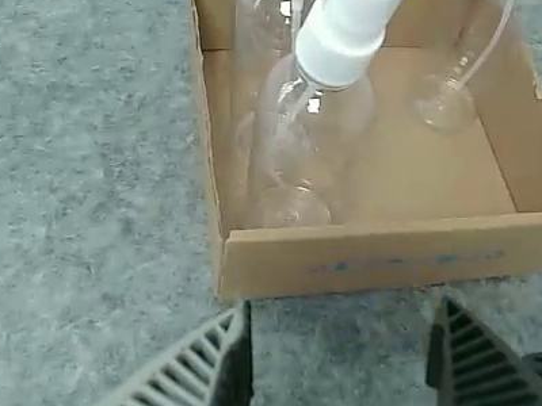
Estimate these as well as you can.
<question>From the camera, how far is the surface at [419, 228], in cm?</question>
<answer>20.3 centimeters.</answer>
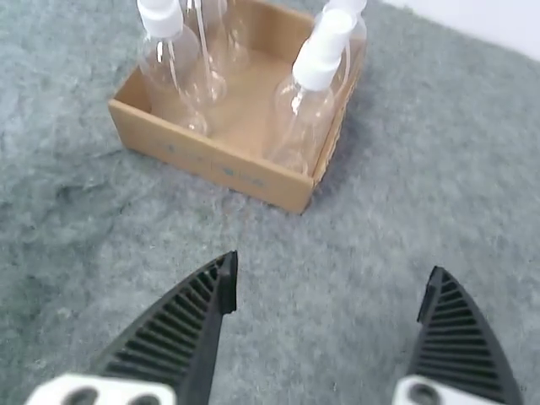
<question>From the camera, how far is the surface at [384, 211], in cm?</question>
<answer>31.7 centimeters.</answer>
